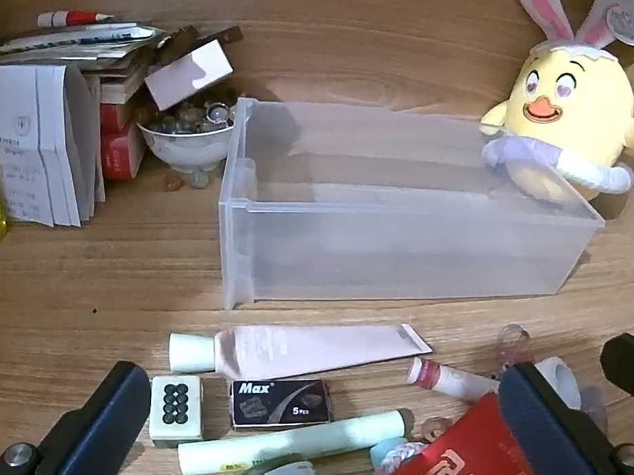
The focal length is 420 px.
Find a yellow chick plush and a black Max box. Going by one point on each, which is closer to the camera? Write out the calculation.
Yellow chick plush: at (565, 133), depth ≈ 34.5 cm
Black Max box: at (281, 403), depth ≈ 20.0 cm
Compare the depths: 20.0 < 34.5
Answer: black Max box
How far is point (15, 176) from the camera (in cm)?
26.3
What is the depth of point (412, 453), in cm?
17.2
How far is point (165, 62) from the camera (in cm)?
30.0
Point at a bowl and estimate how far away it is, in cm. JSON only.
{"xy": [189, 140], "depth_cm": 32.8}
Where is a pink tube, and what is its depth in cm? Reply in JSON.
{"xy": [305, 348], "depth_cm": 22.6}
